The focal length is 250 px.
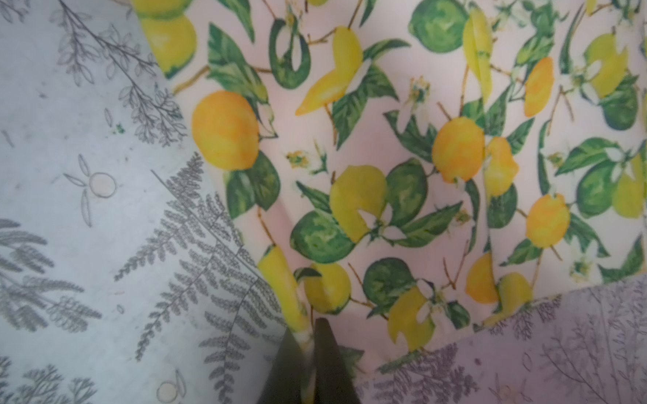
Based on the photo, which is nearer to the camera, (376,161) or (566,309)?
(376,161)

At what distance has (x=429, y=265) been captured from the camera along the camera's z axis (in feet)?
0.359

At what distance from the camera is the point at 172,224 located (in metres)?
0.086

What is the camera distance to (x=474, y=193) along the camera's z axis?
113mm

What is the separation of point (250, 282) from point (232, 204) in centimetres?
2.9

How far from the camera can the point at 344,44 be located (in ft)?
0.307

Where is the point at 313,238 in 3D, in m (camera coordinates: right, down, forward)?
(-0.004, 0.013, 0.097)

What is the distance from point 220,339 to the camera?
9.2 cm

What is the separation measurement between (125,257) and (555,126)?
0.189 meters

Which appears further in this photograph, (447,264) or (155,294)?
(447,264)

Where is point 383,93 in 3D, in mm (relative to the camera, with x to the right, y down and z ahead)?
(24, -41, 99)

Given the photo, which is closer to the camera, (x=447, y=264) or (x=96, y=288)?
(x=96, y=288)

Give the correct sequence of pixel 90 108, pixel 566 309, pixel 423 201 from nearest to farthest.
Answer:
pixel 90 108 < pixel 423 201 < pixel 566 309

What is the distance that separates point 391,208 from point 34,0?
0.458ft

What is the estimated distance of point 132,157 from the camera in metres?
0.081

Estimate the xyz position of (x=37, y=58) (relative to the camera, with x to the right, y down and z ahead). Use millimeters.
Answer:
(-93, -43, 72)

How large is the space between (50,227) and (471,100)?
0.164 meters

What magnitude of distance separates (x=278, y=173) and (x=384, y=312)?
6.9 centimetres

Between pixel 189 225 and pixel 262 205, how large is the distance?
2.7cm

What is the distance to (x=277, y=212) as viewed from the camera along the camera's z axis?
0.305 feet

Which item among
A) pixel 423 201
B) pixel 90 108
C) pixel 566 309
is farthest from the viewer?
pixel 566 309

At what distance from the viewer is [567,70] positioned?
11.9 cm

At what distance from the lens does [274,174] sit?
0.092 metres
